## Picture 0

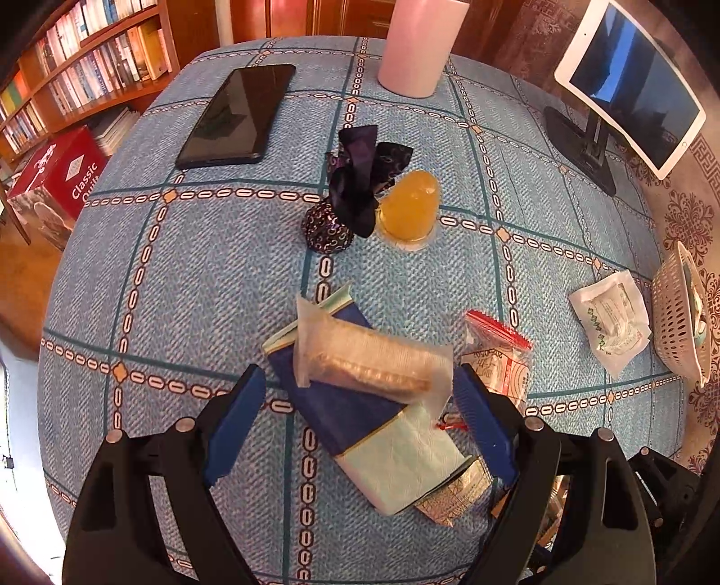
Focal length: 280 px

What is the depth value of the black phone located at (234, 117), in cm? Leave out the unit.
18.5
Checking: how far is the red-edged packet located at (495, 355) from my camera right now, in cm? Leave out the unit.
13.1
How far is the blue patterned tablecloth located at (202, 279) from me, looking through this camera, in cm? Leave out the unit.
14.7
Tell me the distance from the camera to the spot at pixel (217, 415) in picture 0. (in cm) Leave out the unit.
7.5
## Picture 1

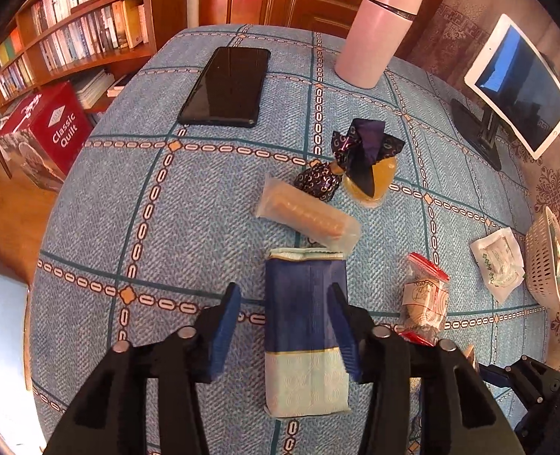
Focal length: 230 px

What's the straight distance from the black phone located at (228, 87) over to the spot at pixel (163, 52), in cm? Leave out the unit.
17.3
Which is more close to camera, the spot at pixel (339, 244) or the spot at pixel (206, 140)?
spot at pixel (339, 244)
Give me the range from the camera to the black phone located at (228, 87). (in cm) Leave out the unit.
20.6
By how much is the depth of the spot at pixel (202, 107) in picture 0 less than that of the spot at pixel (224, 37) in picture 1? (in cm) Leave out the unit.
6.7
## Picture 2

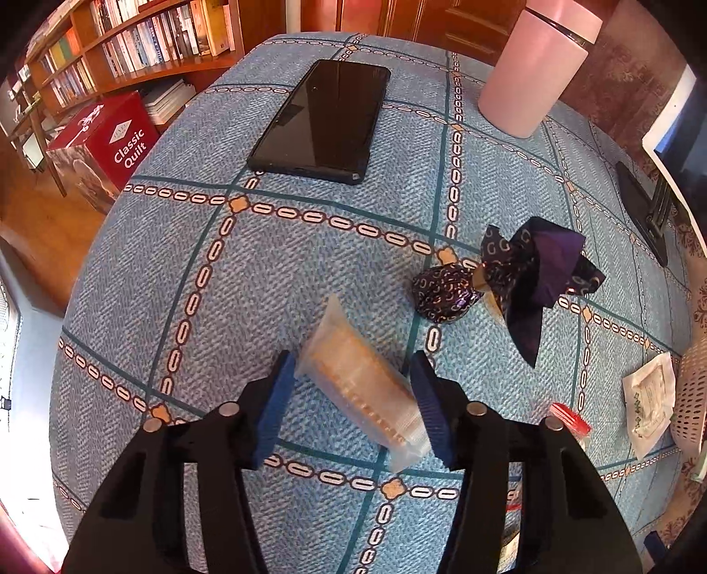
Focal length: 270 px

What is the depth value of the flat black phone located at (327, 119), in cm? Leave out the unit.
16.7
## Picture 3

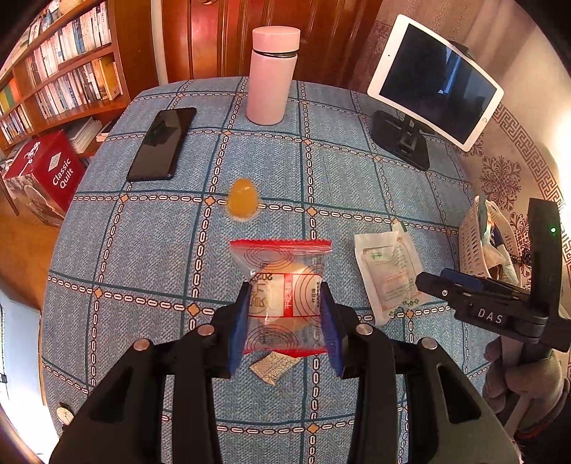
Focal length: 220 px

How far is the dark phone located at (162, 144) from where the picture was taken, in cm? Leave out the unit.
27.4
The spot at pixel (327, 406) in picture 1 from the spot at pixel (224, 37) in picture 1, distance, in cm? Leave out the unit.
45.9
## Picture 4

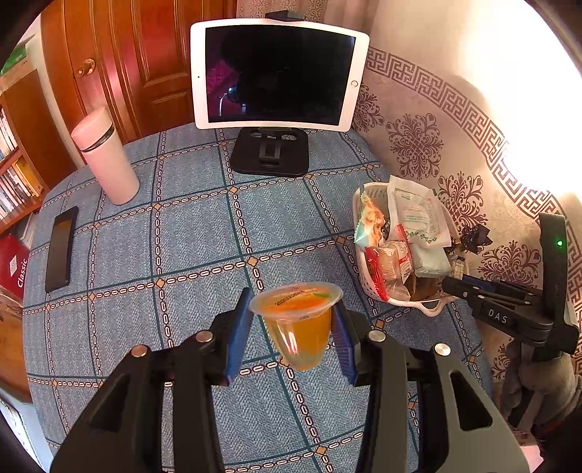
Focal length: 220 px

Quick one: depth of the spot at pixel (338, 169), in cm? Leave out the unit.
38.4
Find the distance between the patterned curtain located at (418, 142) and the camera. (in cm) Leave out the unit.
33.4
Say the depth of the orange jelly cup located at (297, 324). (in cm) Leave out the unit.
9.3
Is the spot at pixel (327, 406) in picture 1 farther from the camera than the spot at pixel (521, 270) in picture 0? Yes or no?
No.
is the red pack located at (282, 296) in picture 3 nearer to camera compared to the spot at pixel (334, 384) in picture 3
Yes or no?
Yes.
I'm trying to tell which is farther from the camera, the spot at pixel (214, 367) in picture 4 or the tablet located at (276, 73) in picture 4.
tablet located at (276, 73) in picture 4
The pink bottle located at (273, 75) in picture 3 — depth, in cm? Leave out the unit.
24.4
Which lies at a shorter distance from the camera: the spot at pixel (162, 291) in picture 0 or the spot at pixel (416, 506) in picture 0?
spot at pixel (416, 506) in picture 0
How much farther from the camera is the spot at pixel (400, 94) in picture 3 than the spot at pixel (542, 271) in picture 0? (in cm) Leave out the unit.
8.7
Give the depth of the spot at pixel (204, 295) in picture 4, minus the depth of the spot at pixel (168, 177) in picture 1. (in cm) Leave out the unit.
8.5
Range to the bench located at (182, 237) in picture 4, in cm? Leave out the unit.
28.7
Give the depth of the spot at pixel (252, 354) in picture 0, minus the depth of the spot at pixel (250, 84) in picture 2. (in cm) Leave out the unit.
-5.1
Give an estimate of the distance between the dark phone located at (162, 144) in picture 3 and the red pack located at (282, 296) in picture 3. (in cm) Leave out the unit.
29.7
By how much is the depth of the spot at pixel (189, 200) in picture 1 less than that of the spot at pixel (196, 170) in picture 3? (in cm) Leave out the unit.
10.5
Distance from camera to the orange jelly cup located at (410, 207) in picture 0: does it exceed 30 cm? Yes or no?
No.
